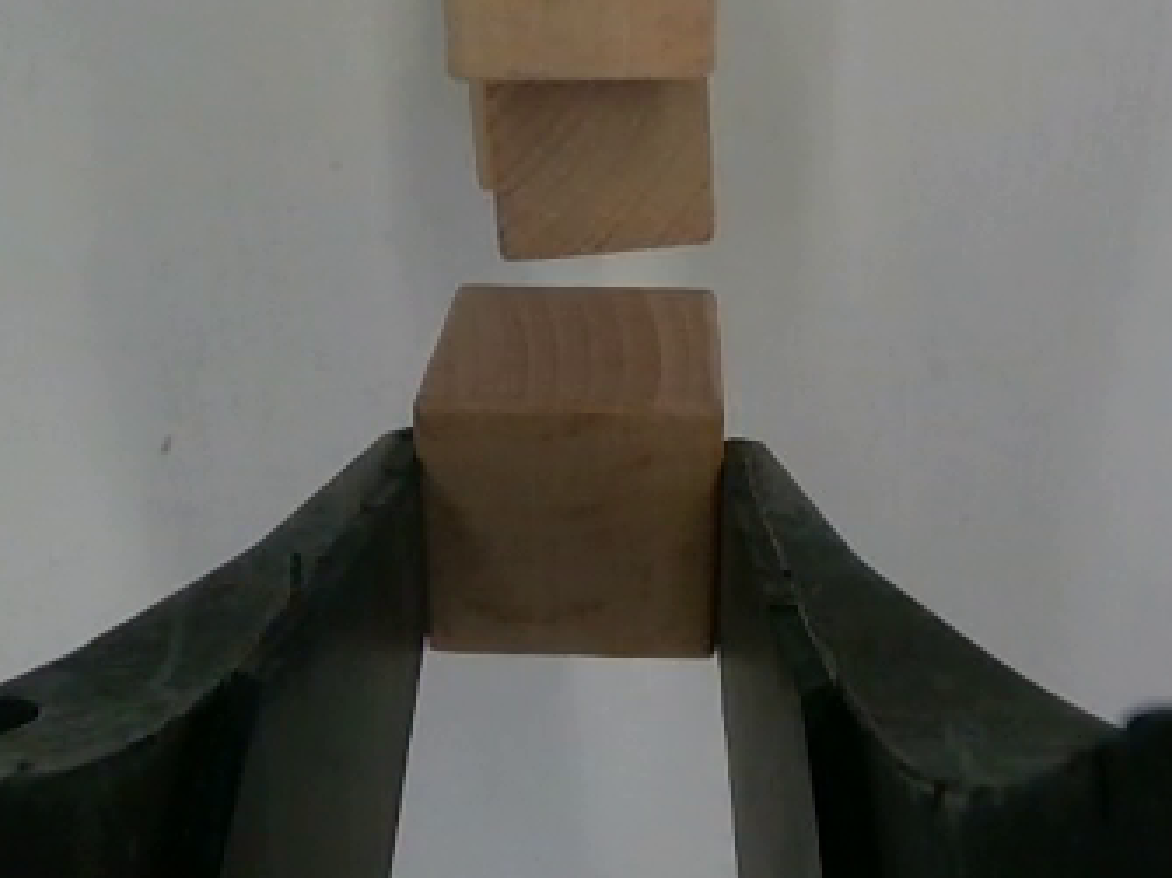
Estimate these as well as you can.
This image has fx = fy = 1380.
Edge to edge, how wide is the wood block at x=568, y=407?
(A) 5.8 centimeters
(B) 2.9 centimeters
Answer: B
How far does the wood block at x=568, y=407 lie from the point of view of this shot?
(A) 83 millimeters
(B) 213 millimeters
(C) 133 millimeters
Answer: C
